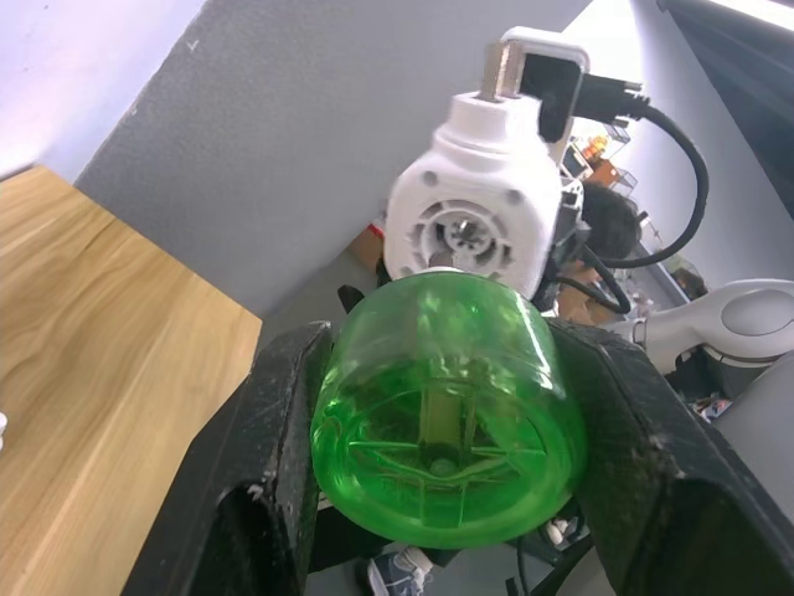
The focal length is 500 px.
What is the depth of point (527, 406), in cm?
7.1
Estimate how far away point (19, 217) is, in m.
0.43
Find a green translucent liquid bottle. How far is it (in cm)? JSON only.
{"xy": [448, 428], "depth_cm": 7.6}
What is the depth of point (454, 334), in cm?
7.9
